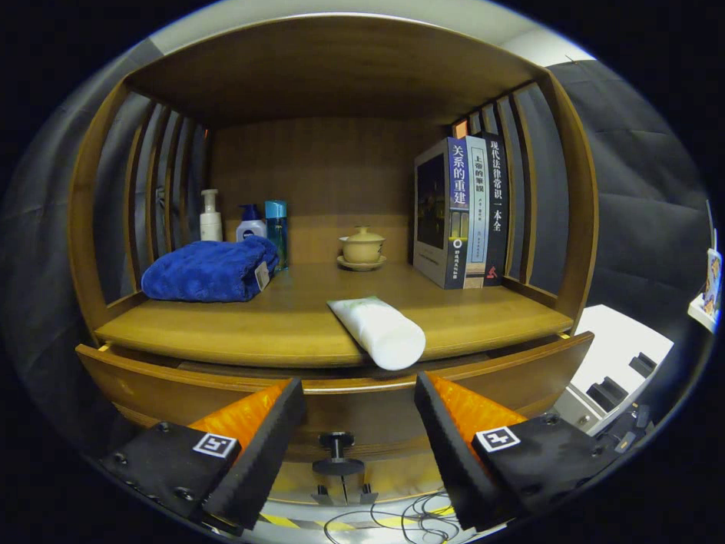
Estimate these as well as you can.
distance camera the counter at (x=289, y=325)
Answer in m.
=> 0.228 m
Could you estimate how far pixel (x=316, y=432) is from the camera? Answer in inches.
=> 5.2 in
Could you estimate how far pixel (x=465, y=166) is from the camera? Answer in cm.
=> 30.0 cm
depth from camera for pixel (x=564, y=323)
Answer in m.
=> 0.208 m
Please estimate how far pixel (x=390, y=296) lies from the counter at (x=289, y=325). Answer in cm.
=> 13.8 cm
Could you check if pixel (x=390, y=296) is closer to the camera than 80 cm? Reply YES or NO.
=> YES
